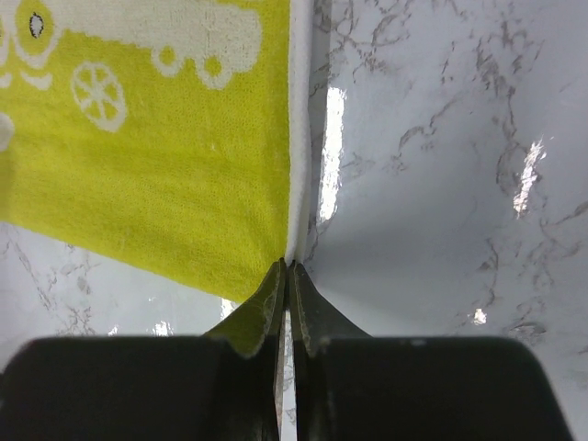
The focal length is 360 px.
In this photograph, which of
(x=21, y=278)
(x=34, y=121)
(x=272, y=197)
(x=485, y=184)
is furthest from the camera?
(x=21, y=278)

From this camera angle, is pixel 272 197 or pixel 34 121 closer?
pixel 272 197

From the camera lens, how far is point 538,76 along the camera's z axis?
0.095 metres

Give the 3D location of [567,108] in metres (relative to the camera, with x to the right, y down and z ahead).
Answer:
(0.073, -0.030, 0.095)

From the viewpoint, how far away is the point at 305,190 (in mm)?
135

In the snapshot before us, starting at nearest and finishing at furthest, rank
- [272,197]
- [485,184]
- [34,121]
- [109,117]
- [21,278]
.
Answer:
[485,184]
[272,197]
[109,117]
[34,121]
[21,278]

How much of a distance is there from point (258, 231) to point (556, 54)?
0.110 metres

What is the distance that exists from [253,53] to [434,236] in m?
0.088

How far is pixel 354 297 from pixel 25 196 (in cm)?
20.2

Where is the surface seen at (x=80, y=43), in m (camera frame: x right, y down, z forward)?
(-0.092, -0.078, 0.155)

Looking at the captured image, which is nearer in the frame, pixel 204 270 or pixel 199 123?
pixel 199 123

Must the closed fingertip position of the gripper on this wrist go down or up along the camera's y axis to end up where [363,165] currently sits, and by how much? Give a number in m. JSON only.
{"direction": "up", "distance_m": 0.040}

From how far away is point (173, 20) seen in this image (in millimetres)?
134

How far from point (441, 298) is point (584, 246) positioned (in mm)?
45

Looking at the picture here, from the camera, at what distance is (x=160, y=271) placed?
0.607 feet

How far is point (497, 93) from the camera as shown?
0.101 m

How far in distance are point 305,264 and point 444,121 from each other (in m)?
0.075

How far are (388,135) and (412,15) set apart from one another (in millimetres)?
35

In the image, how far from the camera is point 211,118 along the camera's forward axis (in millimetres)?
139

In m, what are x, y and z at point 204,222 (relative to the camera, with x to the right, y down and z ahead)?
(-0.039, 0.001, 0.159)

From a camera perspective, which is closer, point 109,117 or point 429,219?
point 429,219

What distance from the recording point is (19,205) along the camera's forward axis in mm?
218

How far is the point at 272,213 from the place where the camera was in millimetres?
142

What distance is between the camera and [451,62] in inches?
4.06

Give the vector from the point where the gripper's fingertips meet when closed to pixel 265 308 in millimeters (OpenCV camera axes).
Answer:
(-5, 2, -54)

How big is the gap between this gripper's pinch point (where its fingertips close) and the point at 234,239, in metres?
0.027

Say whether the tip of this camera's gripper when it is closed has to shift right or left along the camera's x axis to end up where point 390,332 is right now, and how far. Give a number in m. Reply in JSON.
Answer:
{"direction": "right", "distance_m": 0.041}
